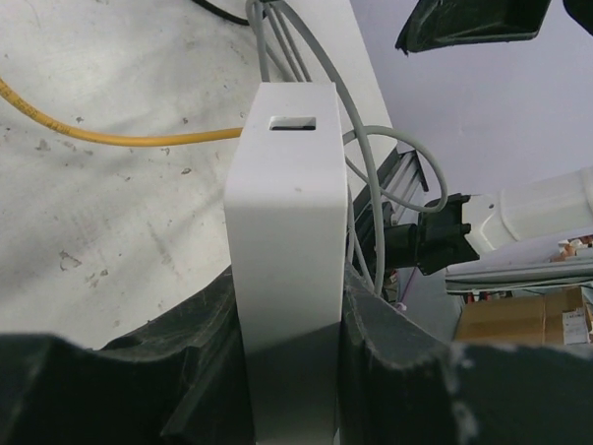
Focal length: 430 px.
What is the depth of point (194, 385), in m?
0.063
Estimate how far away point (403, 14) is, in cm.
73.7
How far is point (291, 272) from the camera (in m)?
0.085
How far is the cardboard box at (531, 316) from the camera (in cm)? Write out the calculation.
Real size ≈ 25.0 cm
Edge pixels: (461, 316), (588, 316)
Size in the image = 588 − 461 = 127 px
Distance = focal length × real size / size in the image = 430 × 25.0 / 127 = 84.6 cm
